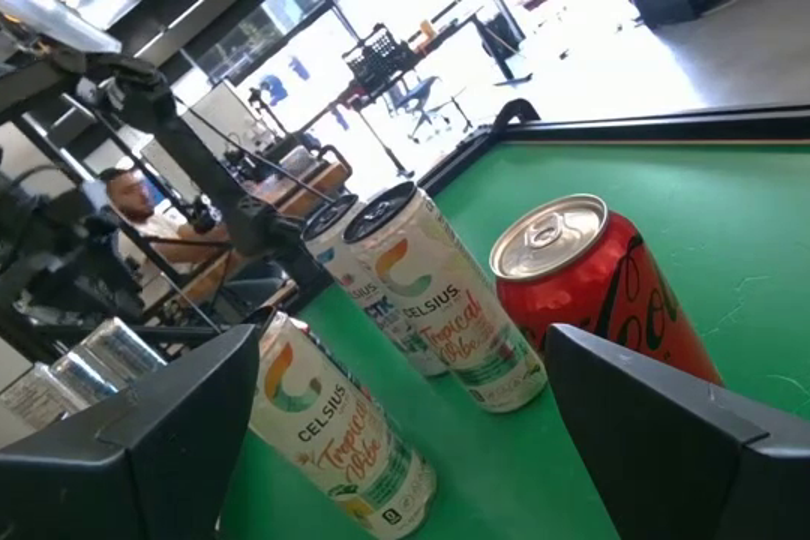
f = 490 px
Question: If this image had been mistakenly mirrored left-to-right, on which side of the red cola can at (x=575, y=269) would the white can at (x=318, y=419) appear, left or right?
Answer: right

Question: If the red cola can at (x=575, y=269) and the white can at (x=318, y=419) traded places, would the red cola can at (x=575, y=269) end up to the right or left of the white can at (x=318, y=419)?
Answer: left

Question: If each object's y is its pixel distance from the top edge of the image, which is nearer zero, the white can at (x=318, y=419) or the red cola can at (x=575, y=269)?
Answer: the red cola can

